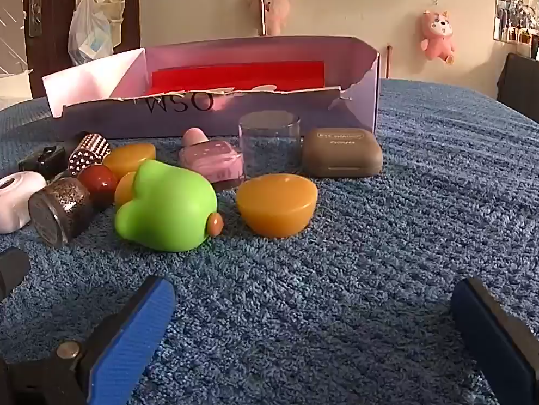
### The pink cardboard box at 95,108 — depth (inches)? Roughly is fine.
About 9 in.

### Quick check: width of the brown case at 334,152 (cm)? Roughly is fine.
Something like 5 cm.

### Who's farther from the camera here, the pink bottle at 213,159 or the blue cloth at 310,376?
The pink bottle, I'd say.

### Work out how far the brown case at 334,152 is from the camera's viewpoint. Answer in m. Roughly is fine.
Depth: 0.19 m.

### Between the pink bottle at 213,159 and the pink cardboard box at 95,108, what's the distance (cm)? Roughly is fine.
Approximately 15 cm.

